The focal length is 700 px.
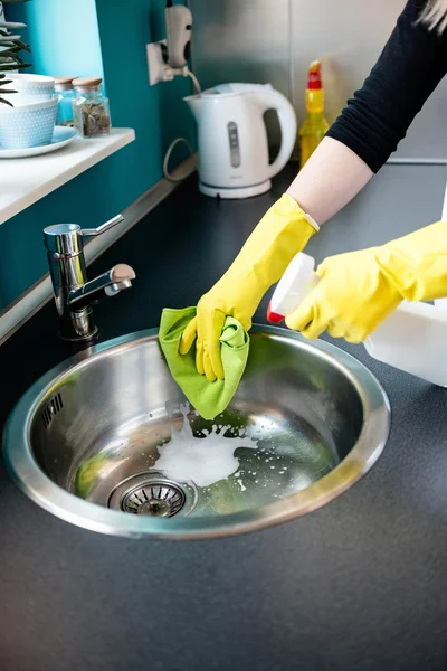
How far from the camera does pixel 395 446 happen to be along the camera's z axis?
0.83 m

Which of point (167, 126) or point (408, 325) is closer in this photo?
point (408, 325)

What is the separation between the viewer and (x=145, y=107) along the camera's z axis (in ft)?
5.59

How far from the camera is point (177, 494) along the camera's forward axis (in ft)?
3.34

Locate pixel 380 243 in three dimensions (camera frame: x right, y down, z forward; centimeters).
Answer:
(32, -19, 143)

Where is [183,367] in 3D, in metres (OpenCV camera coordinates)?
(-0.06, 0.05, 1.08)

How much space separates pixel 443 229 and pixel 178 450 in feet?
1.73

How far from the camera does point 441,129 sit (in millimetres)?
1896

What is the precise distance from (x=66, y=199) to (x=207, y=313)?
48 cm

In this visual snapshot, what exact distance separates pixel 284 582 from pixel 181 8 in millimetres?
1469

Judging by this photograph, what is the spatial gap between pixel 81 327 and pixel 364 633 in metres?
0.68

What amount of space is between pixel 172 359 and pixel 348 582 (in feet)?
1.65

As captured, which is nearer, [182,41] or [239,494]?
[239,494]

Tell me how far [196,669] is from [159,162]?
1.47m

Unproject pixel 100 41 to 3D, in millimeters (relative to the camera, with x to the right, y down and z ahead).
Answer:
(-249, -592, 1407)

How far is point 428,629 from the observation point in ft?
1.95

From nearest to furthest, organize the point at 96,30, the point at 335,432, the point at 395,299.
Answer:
1. the point at 395,299
2. the point at 335,432
3. the point at 96,30

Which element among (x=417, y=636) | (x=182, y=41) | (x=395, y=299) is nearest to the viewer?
(x=417, y=636)

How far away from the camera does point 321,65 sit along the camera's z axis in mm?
1910

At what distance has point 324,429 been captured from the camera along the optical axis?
1066 mm

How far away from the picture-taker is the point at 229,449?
1098mm

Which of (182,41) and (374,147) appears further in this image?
(182,41)

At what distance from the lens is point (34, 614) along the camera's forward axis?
2.08ft
